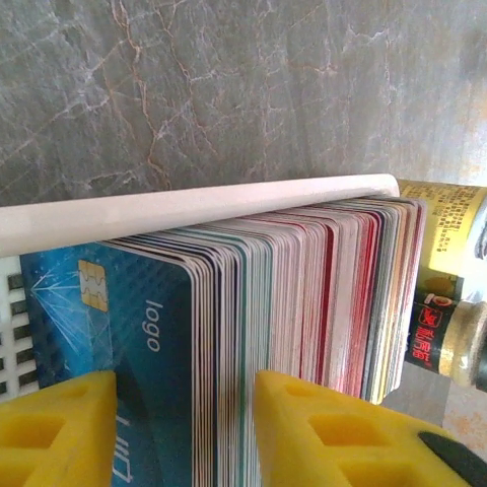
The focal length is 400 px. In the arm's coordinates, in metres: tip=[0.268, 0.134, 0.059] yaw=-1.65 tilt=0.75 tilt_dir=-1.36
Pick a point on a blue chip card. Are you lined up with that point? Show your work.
Blue chip card: at (122, 304)
Going straight down, the gripper lands at: (188, 389)
Offset right in the image ≈ -0.014 m
Offset up in the image ≈ 0.024 m
Image right, in the arm's axes = (cos(yaw), sin(yaw)) = (cos(-1.65), sin(-1.65)) = (-0.079, -0.997)
Image up, in the arm's axes = (-sin(yaw), cos(yaw)) = (0.997, -0.079)
Move = offset right × image right + offset up × image up = -0.014 × (-0.079, -0.997) + 0.024 × (0.997, -0.079) = (0.025, 0.012) m
Goal = tip + move = (0.268, 0.134) + (0.025, 0.012) = (0.293, 0.146) m
Distance to move = √(0.025² + 0.012²) = 0.028 m
Lined up (within 0.02 m)? 0.028 ≥ 0.02, so no
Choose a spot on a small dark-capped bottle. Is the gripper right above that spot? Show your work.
Small dark-capped bottle: at (453, 335)
Going straight down, the gripper lands at: (188, 389)
Offset right in the image ≈ 0.131 m
Offset up in the image ≈ -0.024 m (as if seen from straight overhead; perspective puts the point's pixel above the landing spot)
Image right, in the arm's axes = (cos(yaw), sin(yaw)) = (cos(-1.65), sin(-1.65)) = (-0.079, -0.997)
Image up, in the arm's axes = (-sin(yaw), cos(yaw)) = (0.997, -0.079)
Move = offset right × image right + offset up × image up = 0.131 × (-0.079, -0.997) + (-0.024) × (0.997, -0.079) = (-0.034, -0.129) m
Goal = tip + move = (0.268, 0.134) + (-0.034, -0.129) = (0.234, 0.005) m
Distance to move = √((-0.034)² + (-0.129)²) = 0.133 m
Lined up (within 0.02 m)? 0.133 ≥ 0.02, so no
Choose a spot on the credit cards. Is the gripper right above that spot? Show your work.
Credit cards: at (294, 294)
Going straight down, the gripper lands at: (188, 389)
Offset right in the image ≈ 0.028 m
Offset up in the image ≈ 0.019 m
Image right, in the arm's axes = (cos(yaw), sin(yaw)) = (cos(-1.65), sin(-1.65)) = (-0.079, -0.997)
Image up, in the arm's axes = (-sin(yaw), cos(yaw)) = (0.997, -0.079)
Move = offset right × image right + offset up × image up = 0.028 × (-0.079, -0.997) + 0.019 × (0.997, -0.079) = (0.017, -0.029) m
Goal = tip + move = (0.268, 0.134) + (0.017, -0.029) = (0.285, 0.105) m
Distance to move = √(0.017² + (-0.029)²) = 0.034 m
Lined up (within 0.02 m)? 0.034 ≥ 0.02, so no
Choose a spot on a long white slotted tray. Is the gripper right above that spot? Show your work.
Long white slotted tray: at (112, 209)
Going straight down, the gripper lands at: (188, 389)
Offset right in the image ≈ -0.016 m
Offset up in the image ≈ 0.044 m
Image right, in the arm's axes = (cos(yaw), sin(yaw)) = (cos(-1.65), sin(-1.65)) = (-0.079, -0.997)
Image up, in the arm's axes = (-sin(yaw), cos(yaw)) = (0.997, -0.079)
Move = offset right × image right + offset up × image up = -0.016 × (-0.079, -0.997) + 0.044 × (0.997, -0.079) = (0.045, 0.012) m
Goal = tip + move = (0.268, 0.134) + (0.045, 0.012) = (0.313, 0.146) m
Distance to move = √(0.045² + 0.012²) = 0.047 m
Lined up (within 0.02 m)? 0.047 ≥ 0.02, so no
